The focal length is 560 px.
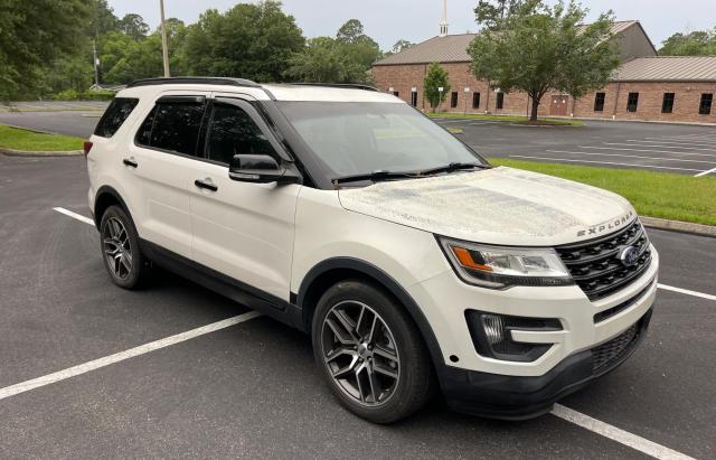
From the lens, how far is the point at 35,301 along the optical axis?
4.81 m

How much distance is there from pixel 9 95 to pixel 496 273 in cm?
1901

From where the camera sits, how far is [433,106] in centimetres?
5641

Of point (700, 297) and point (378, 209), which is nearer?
point (378, 209)

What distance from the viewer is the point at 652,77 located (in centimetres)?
5012

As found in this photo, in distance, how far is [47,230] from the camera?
23.9 feet

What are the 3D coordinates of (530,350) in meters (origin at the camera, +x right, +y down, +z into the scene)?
(0.79, 0.55, 2.55)

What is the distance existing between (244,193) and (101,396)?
58.4 inches

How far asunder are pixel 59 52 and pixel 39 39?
48.0 inches

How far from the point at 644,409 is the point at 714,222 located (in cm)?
556

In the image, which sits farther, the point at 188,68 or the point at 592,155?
the point at 188,68

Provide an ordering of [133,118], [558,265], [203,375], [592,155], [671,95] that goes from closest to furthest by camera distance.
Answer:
[558,265], [203,375], [133,118], [592,155], [671,95]

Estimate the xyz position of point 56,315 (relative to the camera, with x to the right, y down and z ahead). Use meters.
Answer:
(-2.45, 0.69, 4.53)

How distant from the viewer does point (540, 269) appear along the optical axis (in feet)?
8.41

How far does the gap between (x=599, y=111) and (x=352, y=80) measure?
24.9 meters

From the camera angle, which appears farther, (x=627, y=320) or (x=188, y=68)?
(x=188, y=68)

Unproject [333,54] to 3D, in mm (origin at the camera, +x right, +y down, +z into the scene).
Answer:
(-1945, -14201, 45125)

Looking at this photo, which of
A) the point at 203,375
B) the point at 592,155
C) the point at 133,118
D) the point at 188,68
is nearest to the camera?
the point at 203,375

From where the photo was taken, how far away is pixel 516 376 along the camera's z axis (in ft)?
8.32

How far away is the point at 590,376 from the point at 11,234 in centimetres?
702

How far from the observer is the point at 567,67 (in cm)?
3722

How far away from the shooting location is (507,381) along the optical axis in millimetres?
2547

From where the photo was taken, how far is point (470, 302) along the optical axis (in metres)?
2.56
